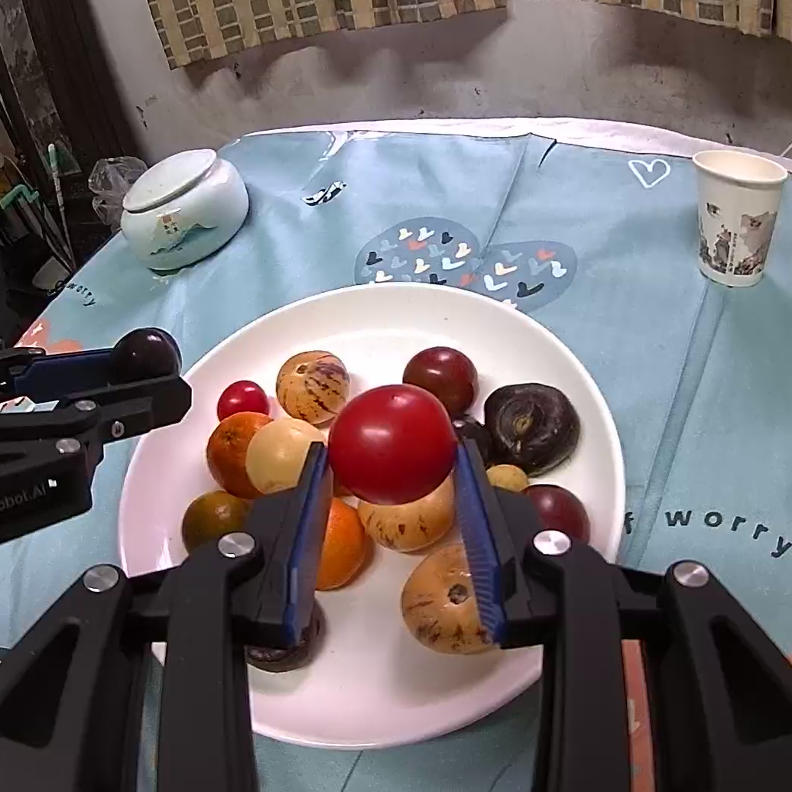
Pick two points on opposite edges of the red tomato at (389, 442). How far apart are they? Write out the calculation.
Real span ≈ 3.0 cm
Edges: (366, 391), (416, 499)
Span in the image = √((416 − 366)² + (499 − 391)²) = 119 px
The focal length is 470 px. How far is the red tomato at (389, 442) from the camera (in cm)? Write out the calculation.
Depth = focal length × real span ÷ span in the image = 470 × 3.0 ÷ 119 = 11.8 cm
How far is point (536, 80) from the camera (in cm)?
84.5
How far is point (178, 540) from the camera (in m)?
0.219
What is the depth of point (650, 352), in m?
0.253
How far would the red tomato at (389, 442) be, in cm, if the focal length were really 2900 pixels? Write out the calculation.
Depth = focal length × real span ÷ span in the image = 2900 × 3.0 ÷ 119 = 73.1 cm
